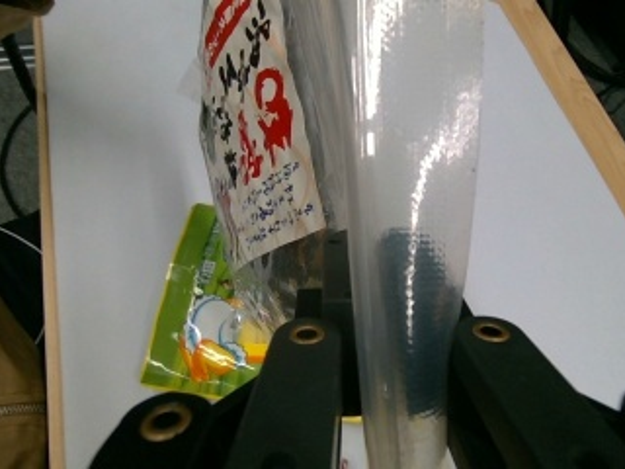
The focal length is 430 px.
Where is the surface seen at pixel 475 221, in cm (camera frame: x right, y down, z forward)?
(15.1, -1.2, 38.3)

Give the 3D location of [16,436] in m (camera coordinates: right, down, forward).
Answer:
(-0.207, 0.142, 0.308)

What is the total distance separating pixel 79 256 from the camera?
34.0cm

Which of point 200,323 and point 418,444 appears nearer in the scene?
point 418,444

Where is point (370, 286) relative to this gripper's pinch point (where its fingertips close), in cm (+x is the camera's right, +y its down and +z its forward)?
(-0.5, 0.2, -4.1)

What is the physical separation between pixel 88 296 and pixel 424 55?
331 millimetres

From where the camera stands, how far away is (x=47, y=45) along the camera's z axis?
1.370 ft

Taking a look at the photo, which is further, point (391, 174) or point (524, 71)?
point (524, 71)

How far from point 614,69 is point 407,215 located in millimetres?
1813

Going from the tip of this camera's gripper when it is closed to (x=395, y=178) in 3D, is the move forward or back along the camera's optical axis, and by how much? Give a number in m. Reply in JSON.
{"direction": "back", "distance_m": 0.044}

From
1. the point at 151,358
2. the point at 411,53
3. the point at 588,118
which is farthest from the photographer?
the point at 588,118

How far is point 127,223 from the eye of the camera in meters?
0.355

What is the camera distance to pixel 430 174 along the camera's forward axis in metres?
0.068

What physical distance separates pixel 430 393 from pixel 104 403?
296mm

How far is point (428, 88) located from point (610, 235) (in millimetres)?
420

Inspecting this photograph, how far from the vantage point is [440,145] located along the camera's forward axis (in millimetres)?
67

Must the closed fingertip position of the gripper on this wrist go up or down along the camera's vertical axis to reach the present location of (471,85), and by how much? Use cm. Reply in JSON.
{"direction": "up", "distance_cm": 3.1}

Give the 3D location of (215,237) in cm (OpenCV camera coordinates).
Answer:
(-7.4, 0.2, 33.4)

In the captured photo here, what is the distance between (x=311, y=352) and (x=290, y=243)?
0.193ft

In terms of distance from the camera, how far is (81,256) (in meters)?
0.340

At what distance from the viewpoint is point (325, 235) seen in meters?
0.099

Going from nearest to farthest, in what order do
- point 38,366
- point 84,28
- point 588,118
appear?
1. point 38,366
2. point 84,28
3. point 588,118

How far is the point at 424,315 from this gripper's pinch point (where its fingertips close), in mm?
43

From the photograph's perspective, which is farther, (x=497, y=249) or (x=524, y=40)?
(x=524, y=40)

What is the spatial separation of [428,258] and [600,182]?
1.456 feet

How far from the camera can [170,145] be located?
387mm

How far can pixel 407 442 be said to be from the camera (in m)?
0.072
